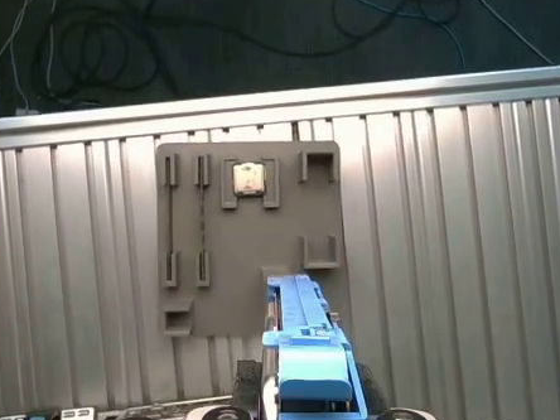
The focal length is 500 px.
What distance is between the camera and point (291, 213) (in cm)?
56.8

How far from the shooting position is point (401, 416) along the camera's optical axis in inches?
4.46

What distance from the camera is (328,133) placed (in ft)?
1.899

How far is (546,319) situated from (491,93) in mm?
271

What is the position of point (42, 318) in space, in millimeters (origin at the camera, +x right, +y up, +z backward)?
(-271, -123, -561)

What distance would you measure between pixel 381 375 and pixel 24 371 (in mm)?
406

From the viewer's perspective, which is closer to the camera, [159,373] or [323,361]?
[323,361]

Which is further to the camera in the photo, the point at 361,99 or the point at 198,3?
the point at 198,3

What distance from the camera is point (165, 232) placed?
55.6 centimetres

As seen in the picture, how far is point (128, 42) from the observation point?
4.522 feet

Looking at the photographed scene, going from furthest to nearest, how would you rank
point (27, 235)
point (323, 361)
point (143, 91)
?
point (143, 91) > point (27, 235) > point (323, 361)

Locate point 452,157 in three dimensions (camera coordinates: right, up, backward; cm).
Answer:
(20.1, 6.2, -58.6)

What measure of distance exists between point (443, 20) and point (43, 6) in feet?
3.772

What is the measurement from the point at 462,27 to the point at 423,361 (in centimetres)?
117.5

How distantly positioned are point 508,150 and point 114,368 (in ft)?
1.710

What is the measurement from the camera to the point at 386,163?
0.582 meters

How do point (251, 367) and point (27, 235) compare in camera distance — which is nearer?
point (251, 367)

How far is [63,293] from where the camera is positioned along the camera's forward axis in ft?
1.845

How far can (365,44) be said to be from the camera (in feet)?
4.688

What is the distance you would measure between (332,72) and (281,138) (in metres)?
0.916

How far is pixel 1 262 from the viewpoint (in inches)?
21.99

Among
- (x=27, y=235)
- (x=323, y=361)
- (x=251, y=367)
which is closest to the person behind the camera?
(x=323, y=361)

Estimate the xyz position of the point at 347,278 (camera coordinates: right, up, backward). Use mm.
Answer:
(77, -78, -579)
